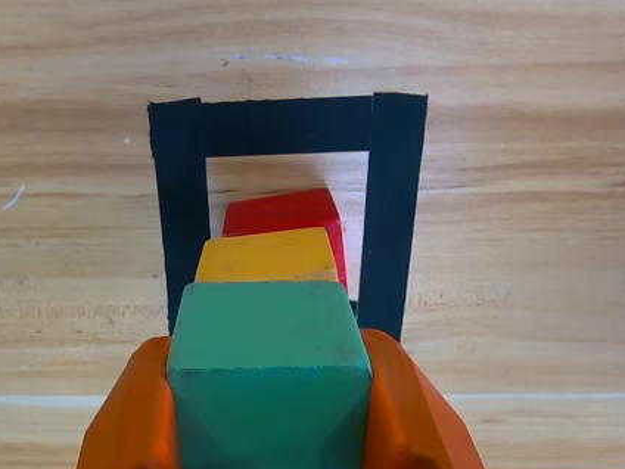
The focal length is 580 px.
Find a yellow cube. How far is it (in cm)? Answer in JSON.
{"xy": [263, 258], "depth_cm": 17.2}
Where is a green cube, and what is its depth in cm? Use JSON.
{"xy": [266, 378], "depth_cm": 11.3}
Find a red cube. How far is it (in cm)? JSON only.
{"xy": [283, 213], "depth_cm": 21.2}
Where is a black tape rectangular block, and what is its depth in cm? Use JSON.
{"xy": [392, 186], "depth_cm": 22.5}
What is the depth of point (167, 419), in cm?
10.9
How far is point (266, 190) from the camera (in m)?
0.228
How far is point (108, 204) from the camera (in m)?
0.234
